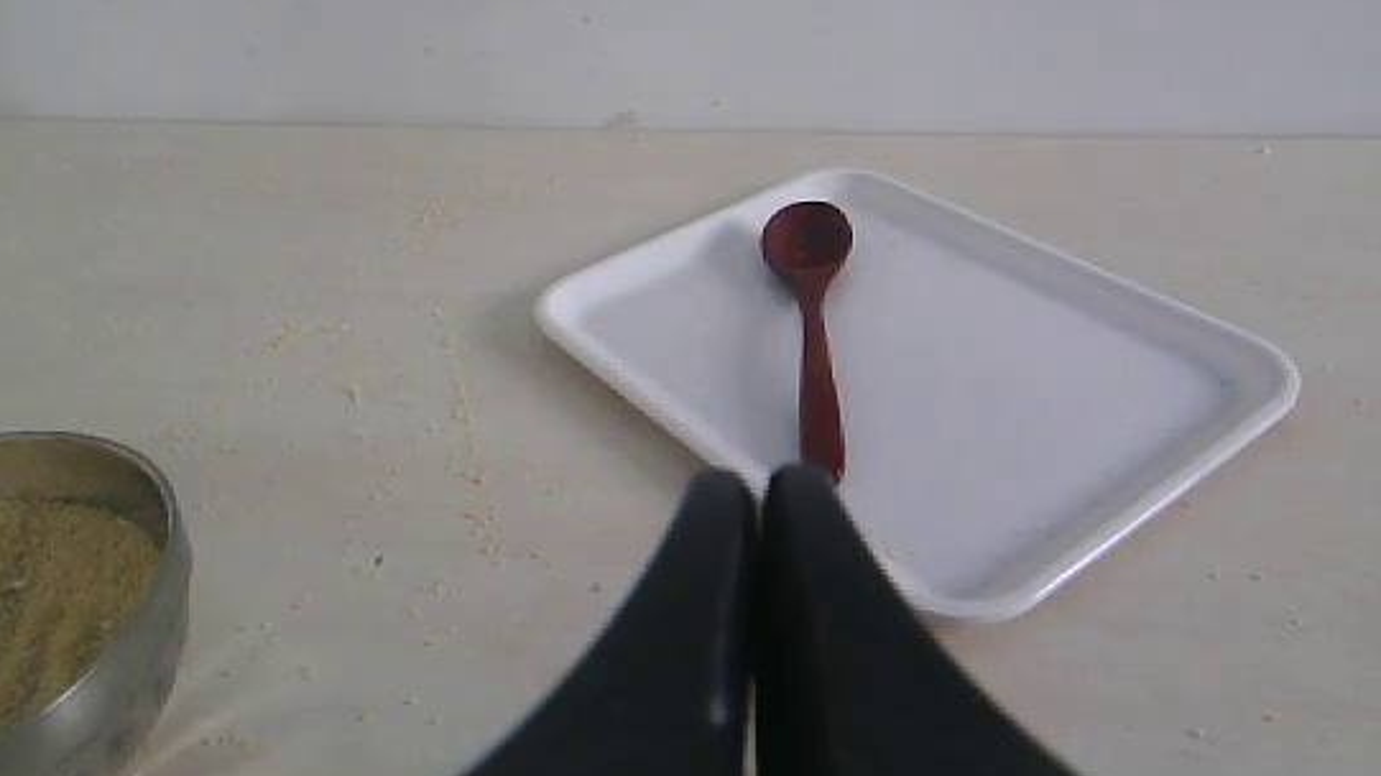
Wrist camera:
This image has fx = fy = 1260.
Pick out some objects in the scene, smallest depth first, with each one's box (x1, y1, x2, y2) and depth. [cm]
white tray: [539, 171, 1299, 620]; 46.8 cm
dark red spoon: [761, 202, 853, 480]; 56.4 cm

